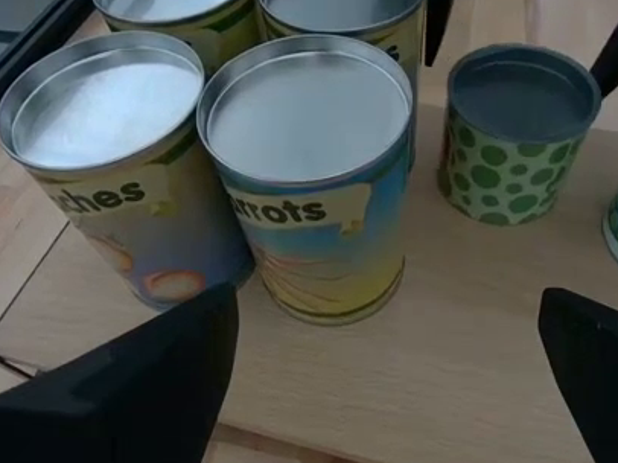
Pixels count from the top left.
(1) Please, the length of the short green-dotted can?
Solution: 3.3 in.
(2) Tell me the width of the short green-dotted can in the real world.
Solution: 2.3 in.
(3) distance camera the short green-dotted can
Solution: 8.2 in.
